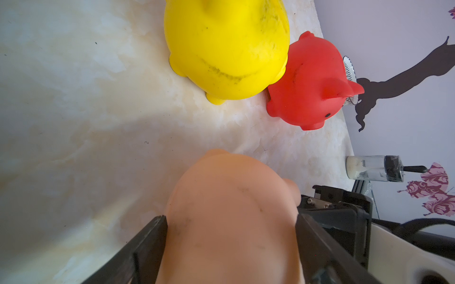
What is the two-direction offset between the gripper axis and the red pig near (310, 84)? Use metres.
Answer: Right 0.10 m and up 0.05 m.
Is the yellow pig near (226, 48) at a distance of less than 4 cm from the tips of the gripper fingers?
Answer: No.
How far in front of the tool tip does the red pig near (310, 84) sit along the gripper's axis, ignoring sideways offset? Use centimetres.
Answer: 14 cm.
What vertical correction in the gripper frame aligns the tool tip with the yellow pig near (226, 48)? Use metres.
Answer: Up 0.09 m.
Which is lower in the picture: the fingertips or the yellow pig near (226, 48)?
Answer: The fingertips.
